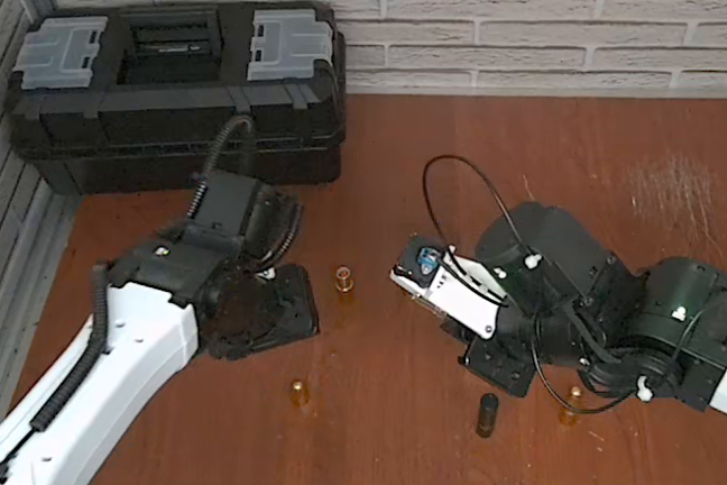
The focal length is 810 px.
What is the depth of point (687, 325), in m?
0.483
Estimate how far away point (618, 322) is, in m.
0.529
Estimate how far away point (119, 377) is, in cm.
50.3
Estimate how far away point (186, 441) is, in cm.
90.2
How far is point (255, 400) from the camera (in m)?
0.929
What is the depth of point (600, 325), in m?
0.520
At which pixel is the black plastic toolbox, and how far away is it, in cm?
(131, 94), 99.0 cm
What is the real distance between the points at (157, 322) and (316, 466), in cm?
41.3
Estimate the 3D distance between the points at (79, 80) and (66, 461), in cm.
65.0
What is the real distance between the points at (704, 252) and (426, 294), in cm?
56.7
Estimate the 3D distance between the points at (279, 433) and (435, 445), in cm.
17.3
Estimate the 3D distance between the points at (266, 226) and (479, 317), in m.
0.196
